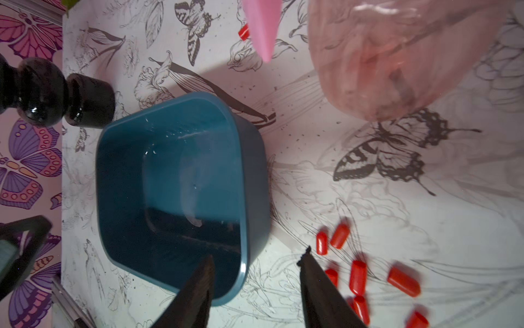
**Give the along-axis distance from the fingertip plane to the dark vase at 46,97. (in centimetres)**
About 22.8 centimetres.

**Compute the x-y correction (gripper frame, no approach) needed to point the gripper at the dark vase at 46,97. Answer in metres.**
You'd move 0.327 metres left and 0.043 metres up.

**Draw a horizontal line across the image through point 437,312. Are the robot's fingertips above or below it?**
The robot's fingertips appear above point 437,312 in the image.

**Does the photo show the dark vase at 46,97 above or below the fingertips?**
The dark vase at 46,97 appears above the fingertips in the photo.

